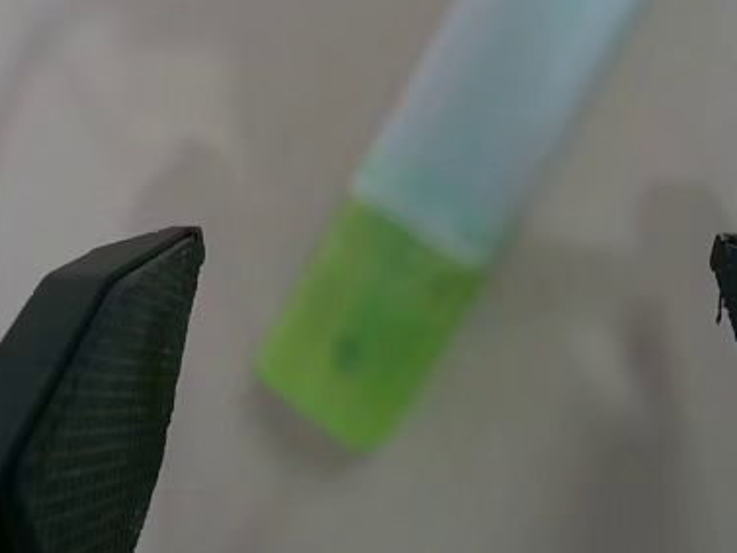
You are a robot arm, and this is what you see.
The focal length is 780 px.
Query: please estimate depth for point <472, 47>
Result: About 120mm.
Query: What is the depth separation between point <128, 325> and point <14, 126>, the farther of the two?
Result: About 95mm.
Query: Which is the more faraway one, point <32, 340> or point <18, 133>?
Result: Point <18, 133>.
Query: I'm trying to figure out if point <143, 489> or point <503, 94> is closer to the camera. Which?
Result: Point <143, 489>.
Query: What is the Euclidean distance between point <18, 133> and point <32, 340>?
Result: About 121mm.
